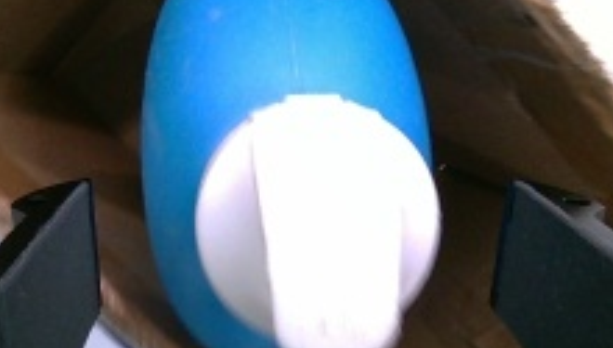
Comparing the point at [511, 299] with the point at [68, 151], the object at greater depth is the point at [68, 151].
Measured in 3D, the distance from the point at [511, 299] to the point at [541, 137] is 0.058 metres.
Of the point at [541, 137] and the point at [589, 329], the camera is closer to the point at [589, 329].
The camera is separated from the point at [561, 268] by 0.088 metres.
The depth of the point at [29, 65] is 0.203 metres.
